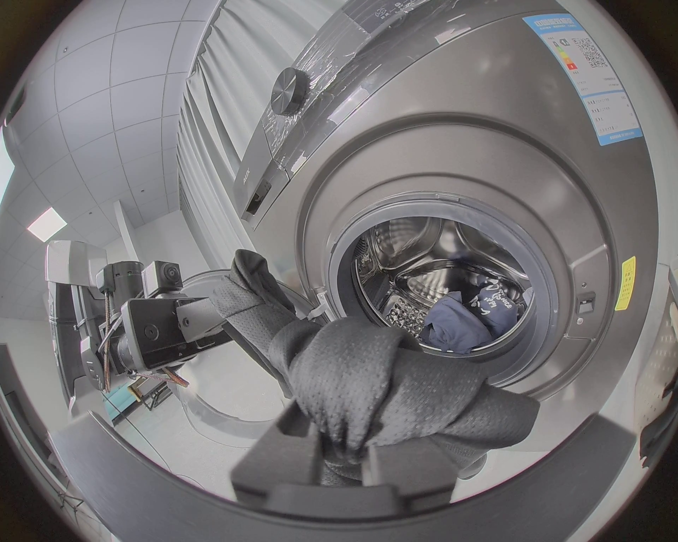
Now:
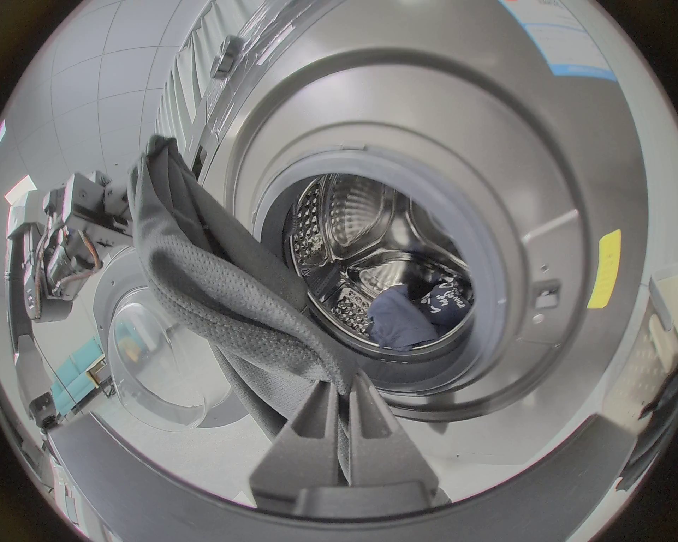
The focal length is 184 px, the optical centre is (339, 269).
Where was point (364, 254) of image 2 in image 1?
[412, 264]
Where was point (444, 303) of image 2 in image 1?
[493, 305]
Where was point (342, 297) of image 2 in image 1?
[393, 305]
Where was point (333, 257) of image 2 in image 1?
[380, 267]
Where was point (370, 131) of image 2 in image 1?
[460, 184]
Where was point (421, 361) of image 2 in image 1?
[484, 361]
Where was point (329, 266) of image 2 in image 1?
[380, 277]
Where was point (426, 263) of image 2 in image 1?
[469, 267]
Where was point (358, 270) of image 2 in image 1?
[405, 278]
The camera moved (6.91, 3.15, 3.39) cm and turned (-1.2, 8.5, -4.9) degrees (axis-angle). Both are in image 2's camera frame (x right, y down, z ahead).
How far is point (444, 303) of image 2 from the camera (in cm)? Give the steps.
Match in image 1: (493, 305)
Lens distortion: too large to triangulate
Depth by eye ≈ 38.9 cm
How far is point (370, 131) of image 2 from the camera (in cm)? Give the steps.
Match in image 1: (460, 184)
Lens distortion: too large to triangulate
Depth by eye ≈ 11.5 cm
